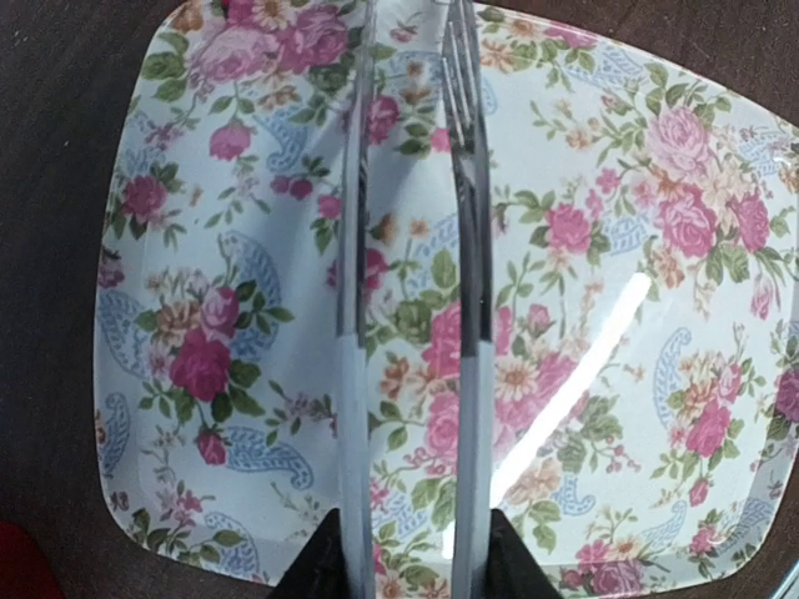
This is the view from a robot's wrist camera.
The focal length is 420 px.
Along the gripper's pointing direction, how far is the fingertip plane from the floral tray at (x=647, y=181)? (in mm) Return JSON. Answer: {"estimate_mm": 81}
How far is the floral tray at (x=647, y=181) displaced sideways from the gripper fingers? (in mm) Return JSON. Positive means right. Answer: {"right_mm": 86}
